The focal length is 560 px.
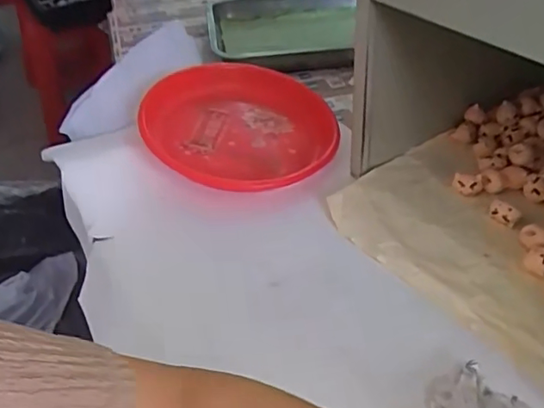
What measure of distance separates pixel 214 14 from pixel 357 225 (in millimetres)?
716

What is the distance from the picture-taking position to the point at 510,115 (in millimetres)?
662

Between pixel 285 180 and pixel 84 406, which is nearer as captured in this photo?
pixel 84 406

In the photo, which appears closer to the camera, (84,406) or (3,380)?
(3,380)

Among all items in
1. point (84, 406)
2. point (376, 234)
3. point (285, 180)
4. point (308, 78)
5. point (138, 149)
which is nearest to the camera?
point (84, 406)

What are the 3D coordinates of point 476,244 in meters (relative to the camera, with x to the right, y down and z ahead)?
(0.195, 0.038, 0.539)

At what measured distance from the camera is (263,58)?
2.900 feet

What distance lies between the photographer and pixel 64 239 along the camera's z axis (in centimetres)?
109.6

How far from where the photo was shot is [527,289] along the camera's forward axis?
0.49 metres

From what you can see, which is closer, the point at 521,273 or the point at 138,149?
the point at 521,273

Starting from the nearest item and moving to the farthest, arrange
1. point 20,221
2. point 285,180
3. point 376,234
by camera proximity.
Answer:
point 376,234, point 285,180, point 20,221

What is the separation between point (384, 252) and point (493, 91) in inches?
9.71

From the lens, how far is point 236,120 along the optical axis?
73.3cm

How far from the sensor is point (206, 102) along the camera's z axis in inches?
29.32

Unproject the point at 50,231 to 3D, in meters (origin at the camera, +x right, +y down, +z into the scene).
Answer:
(-0.431, 0.053, 1.092)

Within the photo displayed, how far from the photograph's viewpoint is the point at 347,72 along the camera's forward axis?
882mm

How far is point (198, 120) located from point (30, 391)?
1.608 feet

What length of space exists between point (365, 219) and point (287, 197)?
9.7 cm

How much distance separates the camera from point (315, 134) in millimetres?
708

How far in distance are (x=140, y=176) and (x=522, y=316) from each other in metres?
0.42

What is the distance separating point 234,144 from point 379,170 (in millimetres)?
180

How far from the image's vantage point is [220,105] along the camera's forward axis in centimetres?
74.1

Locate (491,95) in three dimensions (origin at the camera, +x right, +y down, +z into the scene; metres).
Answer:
(0.254, -0.126, 0.652)
